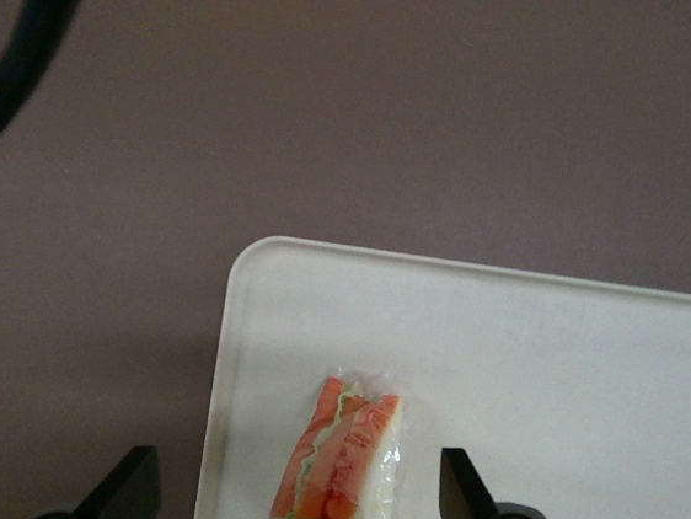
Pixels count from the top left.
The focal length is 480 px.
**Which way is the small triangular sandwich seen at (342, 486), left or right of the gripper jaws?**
Right.

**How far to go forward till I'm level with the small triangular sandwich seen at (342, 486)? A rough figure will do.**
8 centimeters.

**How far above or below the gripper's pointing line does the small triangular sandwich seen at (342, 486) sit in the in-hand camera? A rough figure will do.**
Down: 6 centimeters.

